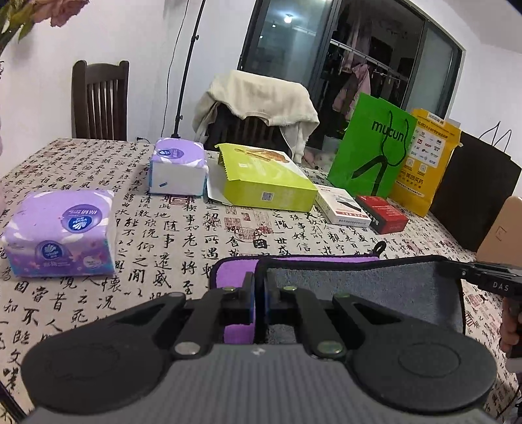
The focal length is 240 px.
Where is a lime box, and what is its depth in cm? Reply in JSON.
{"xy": [264, 183], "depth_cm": 41.8}
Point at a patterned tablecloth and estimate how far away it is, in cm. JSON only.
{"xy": [169, 235], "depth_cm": 32.2}
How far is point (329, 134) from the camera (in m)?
3.304
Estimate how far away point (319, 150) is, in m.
3.432
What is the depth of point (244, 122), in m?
1.294
